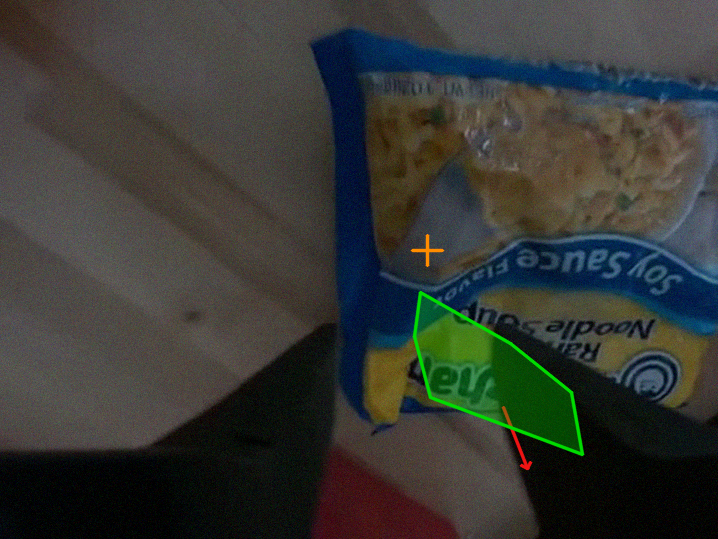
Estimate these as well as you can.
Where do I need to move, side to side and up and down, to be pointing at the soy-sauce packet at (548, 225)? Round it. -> The sideways and vertical offset from the gripper's axis to the soy-sauce packet at (548, 225) is 3 centimetres to the right and 2 centimetres up.
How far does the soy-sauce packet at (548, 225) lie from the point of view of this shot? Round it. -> The distance between the camera and the soy-sauce packet at (548, 225) comes out to 13 centimetres.
